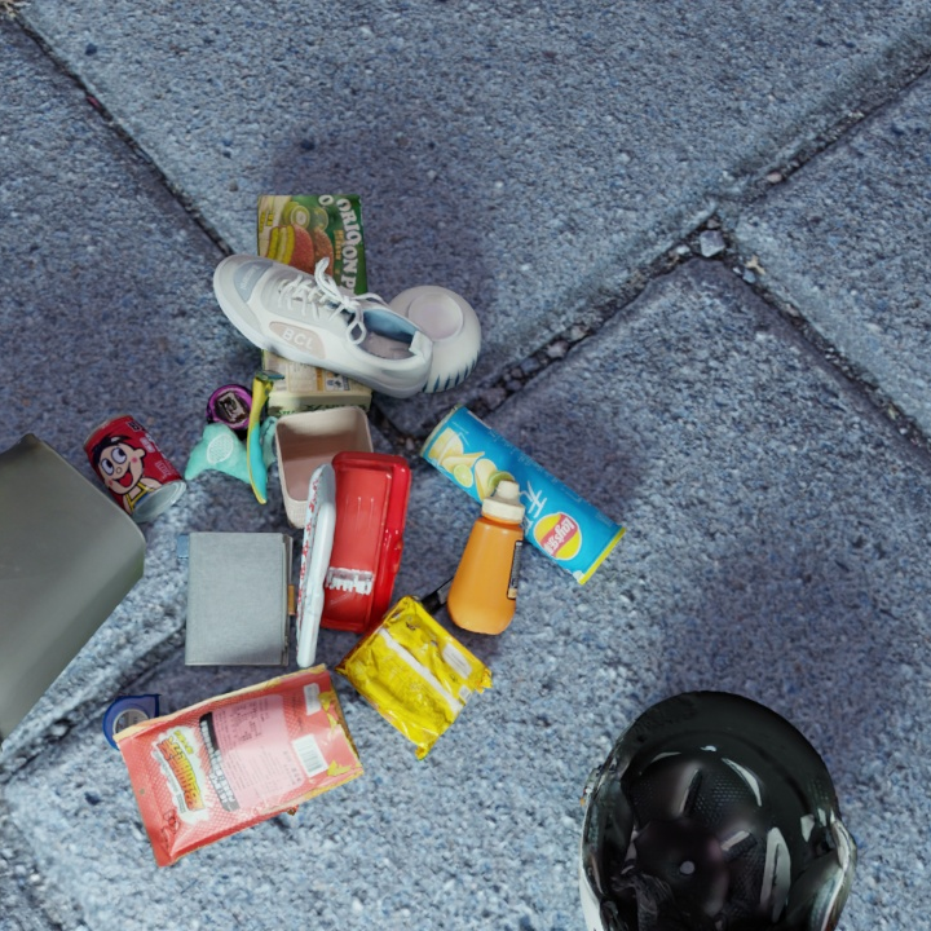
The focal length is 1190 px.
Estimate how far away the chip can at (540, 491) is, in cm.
119.9
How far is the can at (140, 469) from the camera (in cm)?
118.6
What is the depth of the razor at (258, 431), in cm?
117.7
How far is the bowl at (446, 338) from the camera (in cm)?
125.8
